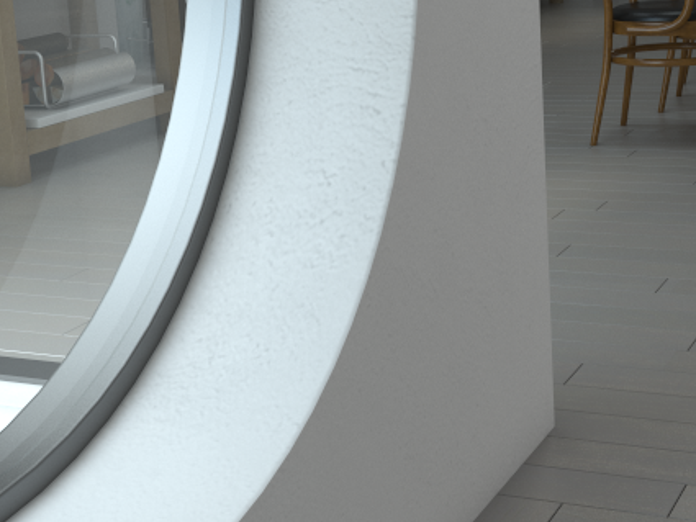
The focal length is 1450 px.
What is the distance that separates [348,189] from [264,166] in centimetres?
14

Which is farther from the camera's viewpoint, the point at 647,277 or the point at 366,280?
the point at 647,277

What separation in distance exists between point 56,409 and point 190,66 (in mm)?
4443

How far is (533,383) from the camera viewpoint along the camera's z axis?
256 cm

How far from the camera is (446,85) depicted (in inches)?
83.7

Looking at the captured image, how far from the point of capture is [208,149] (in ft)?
6.79

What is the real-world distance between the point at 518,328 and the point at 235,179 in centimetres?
65

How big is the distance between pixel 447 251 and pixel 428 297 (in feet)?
0.31

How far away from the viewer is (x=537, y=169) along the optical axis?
2526 millimetres

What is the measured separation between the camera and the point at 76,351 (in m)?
17.7

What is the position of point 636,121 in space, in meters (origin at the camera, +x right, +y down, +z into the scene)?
(1.13, -0.55, 5.67)

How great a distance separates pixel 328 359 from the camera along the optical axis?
1.85 meters

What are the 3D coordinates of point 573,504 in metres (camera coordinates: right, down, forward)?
(0.36, 0.39, 2.36)

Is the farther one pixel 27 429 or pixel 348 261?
pixel 27 429

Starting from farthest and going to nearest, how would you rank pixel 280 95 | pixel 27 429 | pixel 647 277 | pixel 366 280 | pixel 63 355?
pixel 63 355, pixel 27 429, pixel 647 277, pixel 280 95, pixel 366 280

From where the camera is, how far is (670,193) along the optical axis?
14.6 ft

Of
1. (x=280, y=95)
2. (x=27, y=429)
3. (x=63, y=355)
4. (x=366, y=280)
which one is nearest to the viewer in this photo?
(x=366, y=280)

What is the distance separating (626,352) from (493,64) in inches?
38.3

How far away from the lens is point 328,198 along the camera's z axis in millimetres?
2002

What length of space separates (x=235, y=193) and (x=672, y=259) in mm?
1939

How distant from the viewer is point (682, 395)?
280 cm

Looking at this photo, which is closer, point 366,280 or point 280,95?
point 366,280

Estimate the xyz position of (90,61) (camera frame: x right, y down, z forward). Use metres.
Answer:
(-6.30, -4.90, 35.42)
